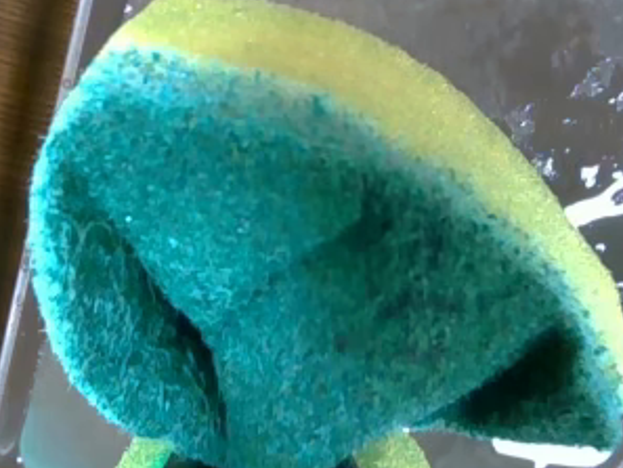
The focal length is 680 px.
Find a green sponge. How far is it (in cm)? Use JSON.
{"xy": [321, 278], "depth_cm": 7.1}
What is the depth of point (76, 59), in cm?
21.9
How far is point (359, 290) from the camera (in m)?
0.070
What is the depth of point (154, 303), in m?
0.075
